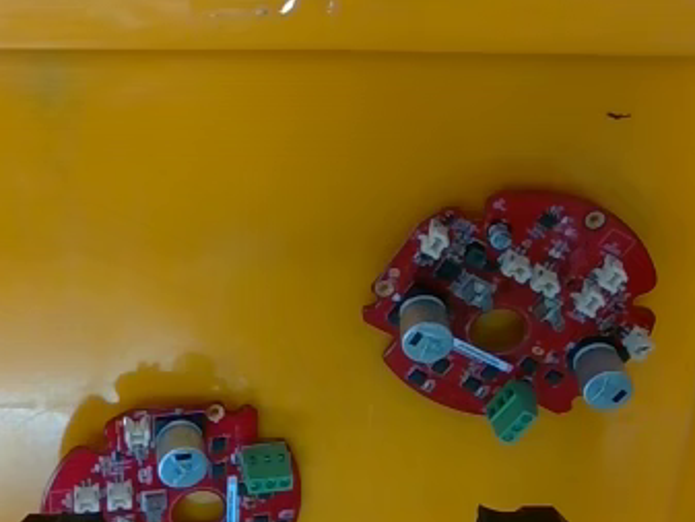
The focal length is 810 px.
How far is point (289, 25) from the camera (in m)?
0.175
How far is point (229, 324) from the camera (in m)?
0.272
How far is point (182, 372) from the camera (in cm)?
27.8
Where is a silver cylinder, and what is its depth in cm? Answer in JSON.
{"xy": [182, 454], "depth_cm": 26.1}
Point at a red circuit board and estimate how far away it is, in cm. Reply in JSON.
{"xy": [574, 240], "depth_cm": 25.2}
